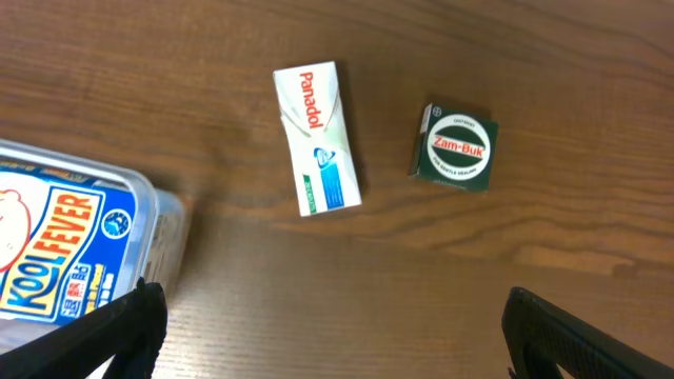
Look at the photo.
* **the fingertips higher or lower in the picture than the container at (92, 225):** lower
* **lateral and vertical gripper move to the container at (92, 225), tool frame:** left: 16.5cm, down: 4.8cm
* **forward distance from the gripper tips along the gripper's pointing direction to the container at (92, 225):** 12.5cm
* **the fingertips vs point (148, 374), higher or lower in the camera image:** higher
